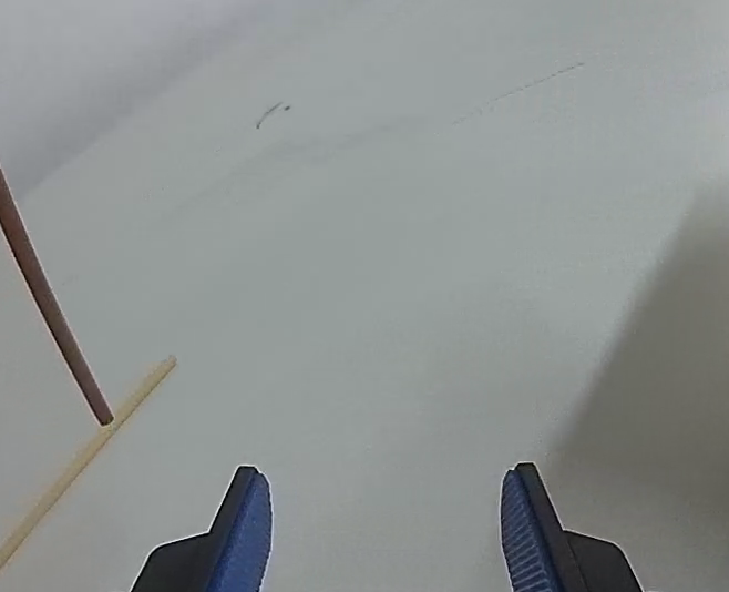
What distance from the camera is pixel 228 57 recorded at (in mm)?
718

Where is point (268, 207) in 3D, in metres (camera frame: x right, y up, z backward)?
(-0.060, 0.055, -0.423)

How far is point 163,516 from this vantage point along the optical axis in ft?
0.828

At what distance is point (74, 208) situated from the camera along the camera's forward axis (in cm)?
50.4

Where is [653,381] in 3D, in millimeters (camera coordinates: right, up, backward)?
(113, -33, -250)

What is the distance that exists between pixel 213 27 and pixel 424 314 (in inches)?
26.81

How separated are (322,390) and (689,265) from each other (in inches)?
7.07

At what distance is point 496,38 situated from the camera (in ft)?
1.901

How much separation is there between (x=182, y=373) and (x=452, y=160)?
0.697ft

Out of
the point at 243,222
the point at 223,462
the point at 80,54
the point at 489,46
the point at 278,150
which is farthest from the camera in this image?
the point at 80,54

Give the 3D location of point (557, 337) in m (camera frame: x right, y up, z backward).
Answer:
(0.082, -0.017, -0.281)

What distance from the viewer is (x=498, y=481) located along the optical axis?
0.764ft

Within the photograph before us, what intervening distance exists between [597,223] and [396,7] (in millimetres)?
497

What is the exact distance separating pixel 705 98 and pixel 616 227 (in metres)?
0.171

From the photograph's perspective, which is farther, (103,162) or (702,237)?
(103,162)

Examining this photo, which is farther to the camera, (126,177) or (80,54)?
(80,54)

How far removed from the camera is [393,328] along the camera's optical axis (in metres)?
0.309

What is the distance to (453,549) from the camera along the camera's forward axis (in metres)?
0.216

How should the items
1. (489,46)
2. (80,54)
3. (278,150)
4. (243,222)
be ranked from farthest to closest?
(80,54)
(489,46)
(278,150)
(243,222)

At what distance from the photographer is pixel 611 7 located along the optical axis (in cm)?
59.4

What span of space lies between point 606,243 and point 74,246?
13.70 inches

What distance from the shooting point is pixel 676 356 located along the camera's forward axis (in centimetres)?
25.6

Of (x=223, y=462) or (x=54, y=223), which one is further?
(x=54, y=223)
